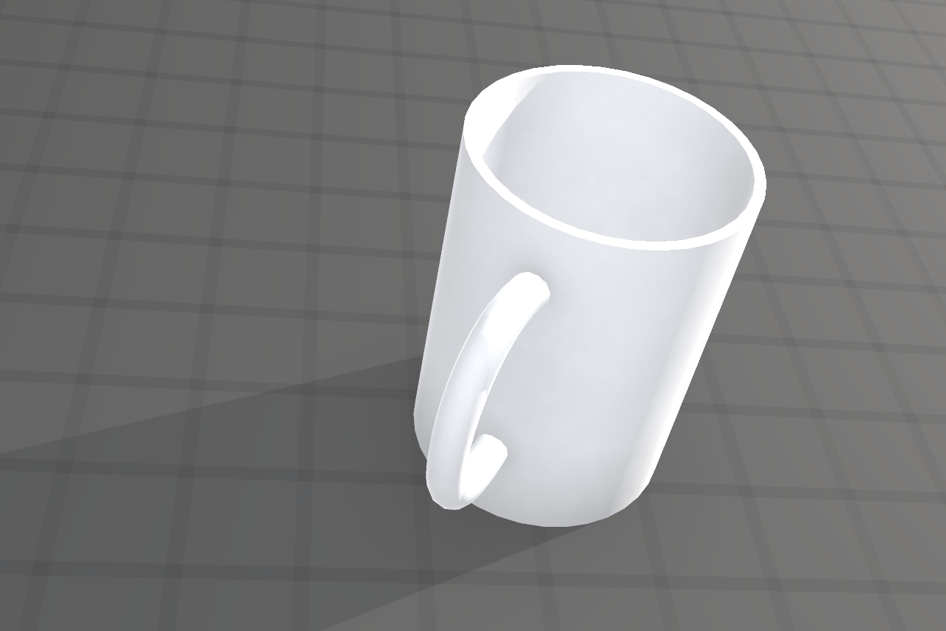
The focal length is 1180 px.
How long would the mug seen at (x=581, y=289) be if I held it up to a ruler? I need it in inches. approx. 5.2 inches
1 inch wide hole, the mug seen at (x=581, y=289) pass or not
Write 1 for yes and 0 for no. 0
How far away does the mug seen at (x=581, y=289) sit from the point where this was shot? I need it in inches. approx. 11.0 inches
